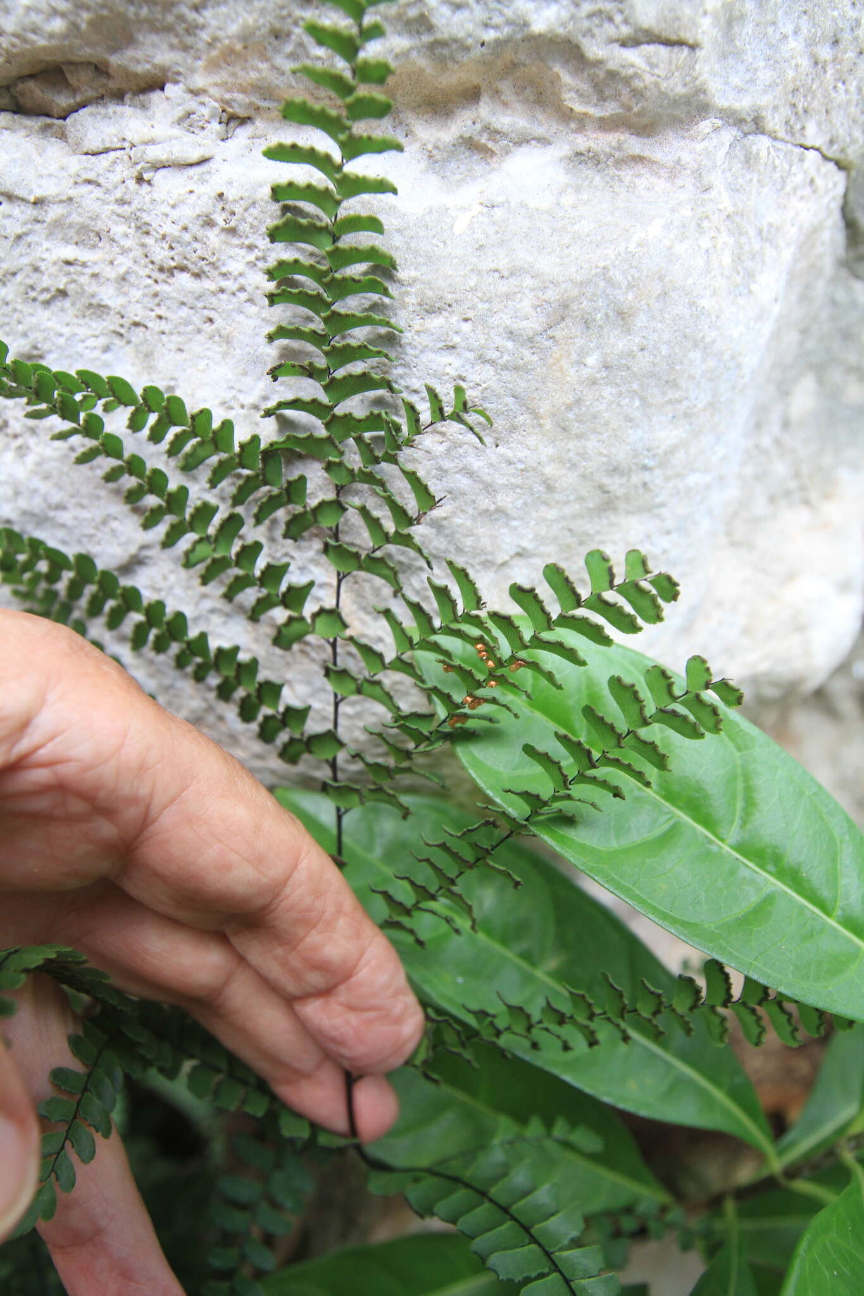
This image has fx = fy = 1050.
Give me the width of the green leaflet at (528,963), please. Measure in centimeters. approx. 3.8 cm
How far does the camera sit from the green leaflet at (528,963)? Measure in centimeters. approx. 22.5 cm
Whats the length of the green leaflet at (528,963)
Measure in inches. approx. 5.1 in
